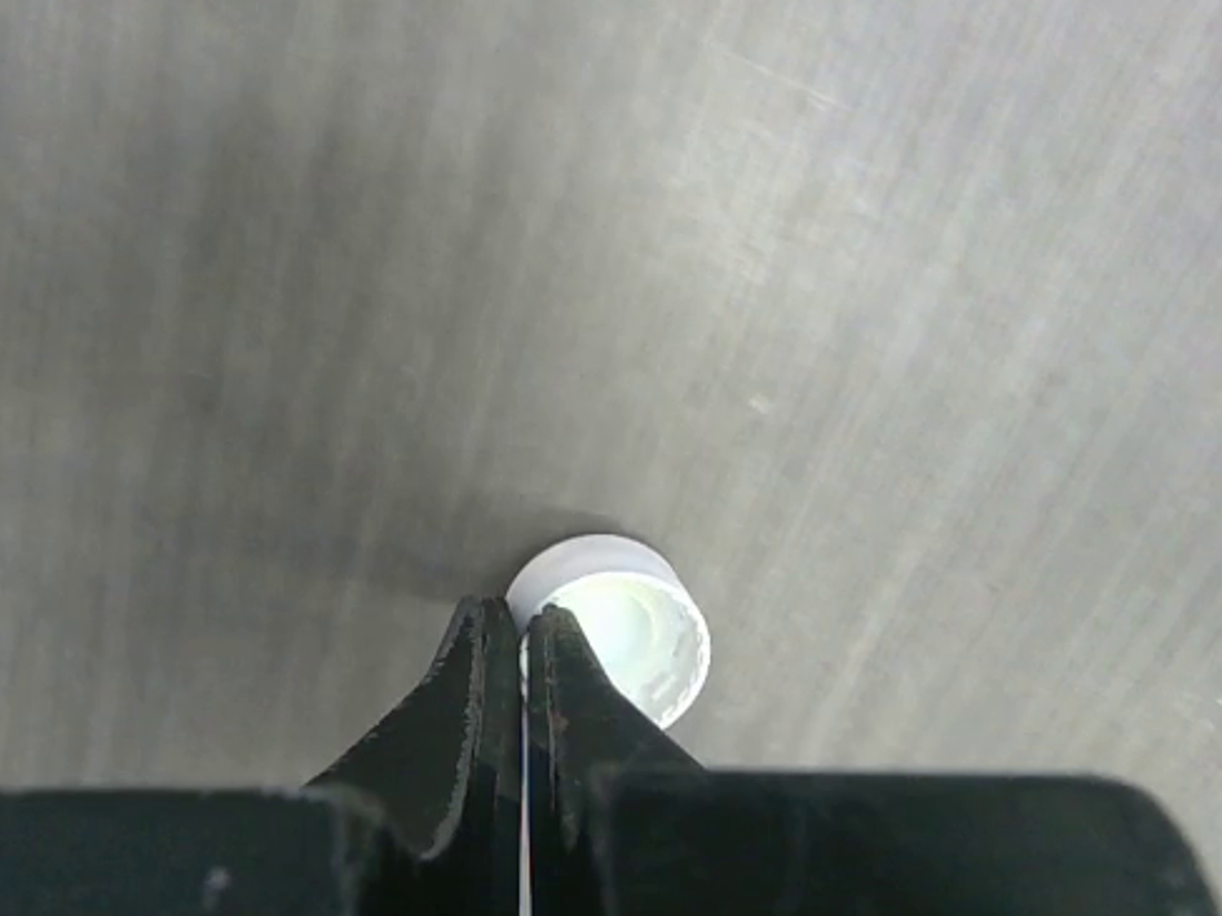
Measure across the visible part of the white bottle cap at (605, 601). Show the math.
Real size ≈ 3.2 cm
Opposite edges: (539, 555), (707, 674)
Size in the image = √((707 - 539)² + (674 - 555)²) = 206 px
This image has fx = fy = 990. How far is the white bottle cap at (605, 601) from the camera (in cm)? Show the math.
Depth = focal length × real size / size in the image = 990 × 3.2 / 206 = 15.4 cm
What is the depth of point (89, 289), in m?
0.13
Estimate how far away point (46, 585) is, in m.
0.15
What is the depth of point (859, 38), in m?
0.12
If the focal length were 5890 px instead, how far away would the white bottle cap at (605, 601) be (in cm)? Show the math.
Depth = focal length × real size / size in the image = 5890 × 3.2 / 206 = 91.5 cm
